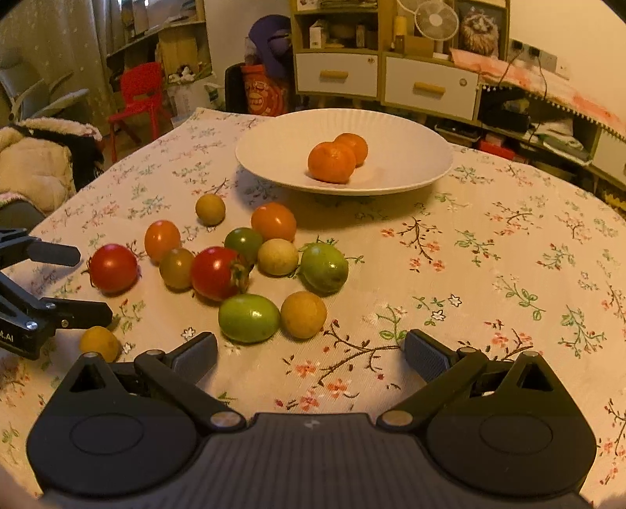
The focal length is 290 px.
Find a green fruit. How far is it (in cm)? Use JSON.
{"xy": [246, 318], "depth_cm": 15.0}
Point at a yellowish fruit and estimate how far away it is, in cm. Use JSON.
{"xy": [303, 311], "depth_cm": 15.1}
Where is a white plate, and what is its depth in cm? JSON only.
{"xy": [407, 156], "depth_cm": 27.9}
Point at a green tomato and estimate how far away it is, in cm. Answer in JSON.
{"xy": [246, 241], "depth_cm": 19.5}
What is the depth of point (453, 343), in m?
0.15
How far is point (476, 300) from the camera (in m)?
0.17
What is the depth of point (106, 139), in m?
1.66
